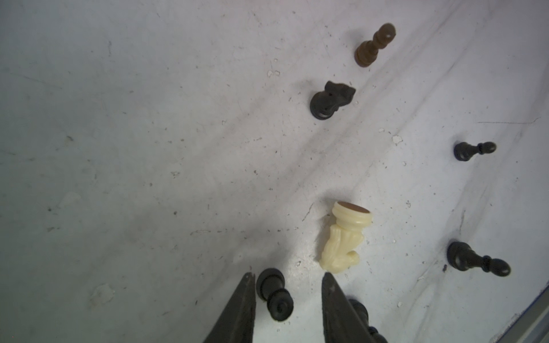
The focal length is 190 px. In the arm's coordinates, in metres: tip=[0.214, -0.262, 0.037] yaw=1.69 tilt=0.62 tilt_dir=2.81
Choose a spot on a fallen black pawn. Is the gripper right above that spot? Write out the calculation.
Fallen black pawn: pixel (273, 293)
Spot straight below the gripper: (274, 266)
Offset right in the picture ≈ -0.005 m
Offset up in the picture ≈ -0.007 m
Picture right, in the arm's axes = (cos(yaw), sin(yaw)) = (cos(1.69), sin(1.69)) = (-0.119, 0.993)
Picture up, in the arm's axes = (-sin(yaw), cos(yaw)) = (-0.993, -0.119)
Move = offset right × picture right + offset up × picture up = -0.005 × (-0.119, 0.993) + (-0.007) × (-0.993, -0.119) = (0.008, -0.004) m
Goal = tip + move = (0.214, -0.262) + (0.008, -0.004) = (0.222, -0.266) m
Length of the move = √(0.008² + (-0.004)²) = 0.009 m
Lined up (within 0.02 m)? 0.009 < 0.02, so yes
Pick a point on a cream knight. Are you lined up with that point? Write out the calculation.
Cream knight: pixel (344, 237)
Spot straight below the gripper: (274, 266)
Offset right in the picture ≈ 0.040 m
Offset up in the picture ≈ 0.015 m
Picture right, in the arm's axes = (cos(yaw), sin(yaw)) = (cos(1.69), sin(1.69)) = (-0.119, 0.993)
Picture up, in the arm's axes = (-sin(yaw), cos(yaw)) = (-0.993, -0.119)
Move = offset right × picture right + offset up × picture up = 0.040 × (-0.119, 0.993) + 0.015 × (-0.993, -0.119) = (-0.020, 0.038) m
Goal = tip + move = (0.214, -0.262) + (-0.020, 0.038) = (0.194, -0.224) m
Length of the move = √((-0.020)² + 0.038²) = 0.043 m
Lined up (within 0.02 m)? 0.043 ≥ 0.02, so no
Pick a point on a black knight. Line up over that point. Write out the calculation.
Black knight: pixel (331, 101)
Spot straight below the gripper: (274, 266)
Offset right in the picture ≈ 0.030 m
Offset up in the picture ≈ 0.092 m
Picture right, in the arm's axes = (cos(yaw), sin(yaw)) = (cos(1.69), sin(1.69)) = (-0.119, 0.993)
Picture up, in the arm's axes = (-sin(yaw), cos(yaw)) = (-0.993, -0.119)
Move = offset right × picture right + offset up × picture up = 0.030 × (-0.119, 0.993) + 0.092 × (-0.993, -0.119) = (-0.095, 0.019) m
Goal = tip + move = (0.214, -0.262) + (-0.095, 0.019) = (0.119, -0.243) m
Length of the move = √((-0.095)² + 0.019²) = 0.097 m
Already lined up (within 0.02 m)? 0.097 ≥ 0.02, so no
